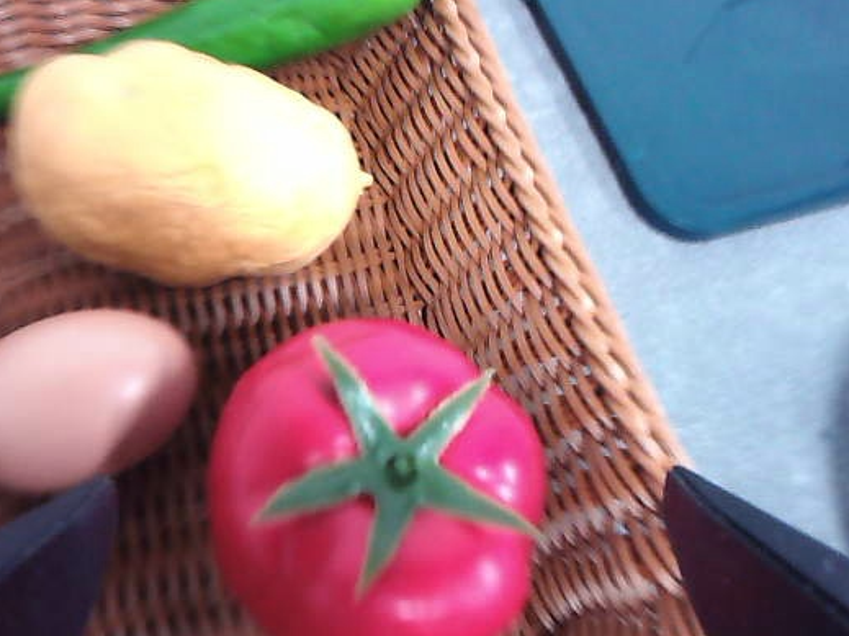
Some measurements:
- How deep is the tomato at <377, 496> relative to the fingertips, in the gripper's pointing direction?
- about 2.3 cm
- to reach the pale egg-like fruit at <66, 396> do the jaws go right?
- no
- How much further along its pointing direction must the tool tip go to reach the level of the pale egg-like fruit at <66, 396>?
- about 5.8 cm
